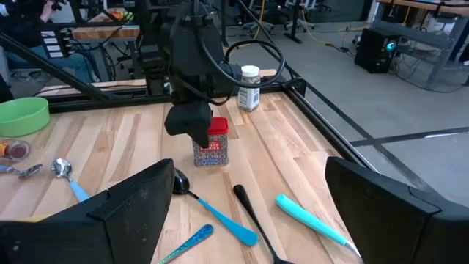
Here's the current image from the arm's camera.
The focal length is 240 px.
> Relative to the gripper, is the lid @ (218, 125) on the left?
Yes
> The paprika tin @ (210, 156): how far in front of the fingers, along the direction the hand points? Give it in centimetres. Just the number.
30.2
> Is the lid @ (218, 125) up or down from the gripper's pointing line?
down
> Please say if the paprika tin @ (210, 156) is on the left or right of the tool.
left
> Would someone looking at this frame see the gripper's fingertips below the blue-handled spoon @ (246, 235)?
No
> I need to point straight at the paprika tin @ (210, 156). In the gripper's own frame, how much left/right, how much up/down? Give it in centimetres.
left: 5.3 and down: 14.5
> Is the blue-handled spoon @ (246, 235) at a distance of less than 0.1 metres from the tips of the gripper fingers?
No
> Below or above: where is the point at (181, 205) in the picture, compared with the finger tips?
Below
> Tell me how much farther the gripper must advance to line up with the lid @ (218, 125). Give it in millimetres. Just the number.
298
